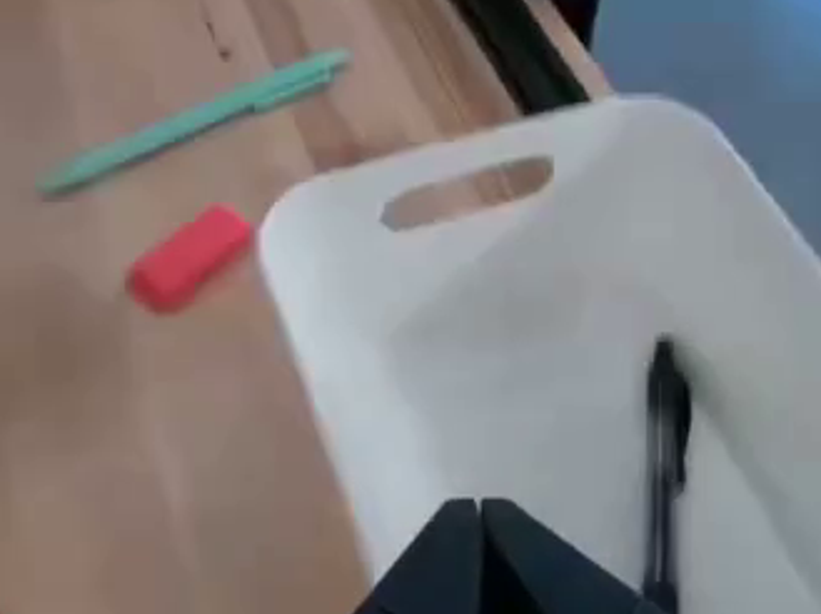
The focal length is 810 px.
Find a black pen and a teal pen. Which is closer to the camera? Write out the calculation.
Black pen: at (670, 400), depth ≈ 27.1 cm
Teal pen: at (303, 78), depth ≈ 35.8 cm
Compare the depths: 27.1 < 35.8
Answer: black pen
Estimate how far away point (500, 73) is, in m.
0.36
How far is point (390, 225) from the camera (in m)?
0.25
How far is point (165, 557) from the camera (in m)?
0.25
